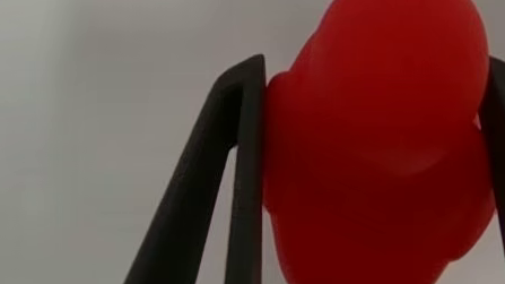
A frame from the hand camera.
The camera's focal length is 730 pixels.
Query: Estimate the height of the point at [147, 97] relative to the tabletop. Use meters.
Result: 0.000 metres
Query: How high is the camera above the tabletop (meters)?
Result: 0.165 metres
